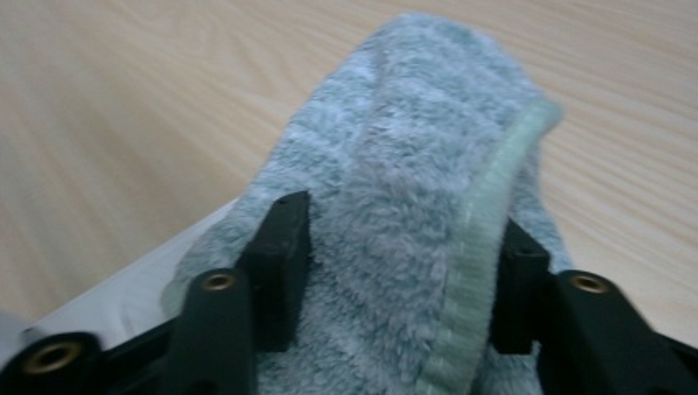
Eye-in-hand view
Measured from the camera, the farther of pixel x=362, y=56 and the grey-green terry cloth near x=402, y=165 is pixel x=362, y=56.
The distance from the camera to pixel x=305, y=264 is 84 millimetres.
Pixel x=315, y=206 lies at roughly 97 millimetres from the camera.
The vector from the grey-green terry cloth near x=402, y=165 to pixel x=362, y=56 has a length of 51 millimetres.
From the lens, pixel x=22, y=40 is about 244 millimetres away.
